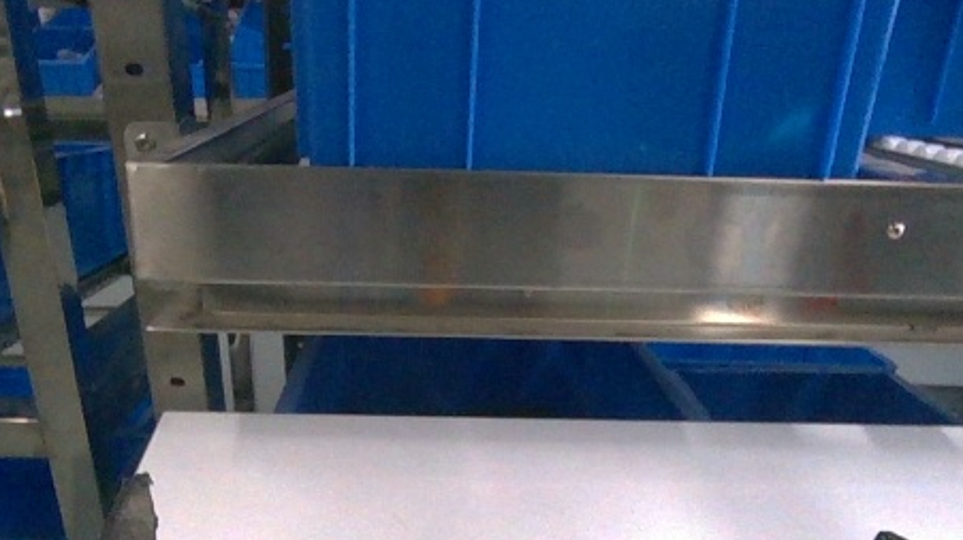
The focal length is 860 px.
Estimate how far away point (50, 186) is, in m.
0.610
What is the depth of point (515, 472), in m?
0.535
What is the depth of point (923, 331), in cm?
52.3
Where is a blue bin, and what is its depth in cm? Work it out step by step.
Pixel: (556, 11)
Opposite edges: (294, 4), (891, 20)
Size in the image = sqrt((891 - 294)^2 + (20 - 4)^2) = 597 px
Physical size: about 31.9 cm
Distance from the camera = focal length * physical size / size in the image = 860 * 31.9 / 597 = 46.0 cm
